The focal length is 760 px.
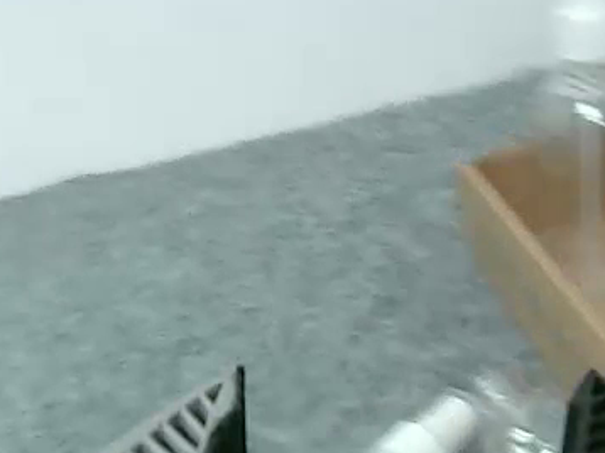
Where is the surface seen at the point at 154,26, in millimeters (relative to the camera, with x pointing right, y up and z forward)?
(-83, 113, 438)

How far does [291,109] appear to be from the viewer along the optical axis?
0.477 metres

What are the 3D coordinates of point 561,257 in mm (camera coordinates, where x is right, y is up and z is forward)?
(118, -14, 344)

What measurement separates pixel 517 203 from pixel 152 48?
8.99 inches

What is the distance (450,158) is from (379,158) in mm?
41

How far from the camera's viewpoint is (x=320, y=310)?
1.150ft

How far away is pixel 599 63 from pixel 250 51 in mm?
236

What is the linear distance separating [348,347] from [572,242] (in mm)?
116

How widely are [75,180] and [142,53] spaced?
0.093 meters

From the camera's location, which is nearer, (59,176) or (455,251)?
(455,251)

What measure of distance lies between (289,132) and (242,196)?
0.069m

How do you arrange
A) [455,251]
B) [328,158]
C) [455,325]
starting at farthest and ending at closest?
[328,158] → [455,251] → [455,325]

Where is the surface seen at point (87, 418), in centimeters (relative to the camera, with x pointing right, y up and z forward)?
(-9.1, -8.1, 32.4)

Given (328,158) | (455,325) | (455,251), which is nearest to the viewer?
(455,325)

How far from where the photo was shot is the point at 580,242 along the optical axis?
348mm

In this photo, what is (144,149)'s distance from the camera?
477 millimetres

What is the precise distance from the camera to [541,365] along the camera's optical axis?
301mm

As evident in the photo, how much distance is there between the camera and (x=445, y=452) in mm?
267

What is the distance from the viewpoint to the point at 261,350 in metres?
0.337

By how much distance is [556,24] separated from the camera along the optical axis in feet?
1.554

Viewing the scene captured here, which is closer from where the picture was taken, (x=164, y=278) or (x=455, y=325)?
(x=455, y=325)

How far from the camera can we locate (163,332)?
358 millimetres

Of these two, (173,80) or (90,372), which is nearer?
(90,372)
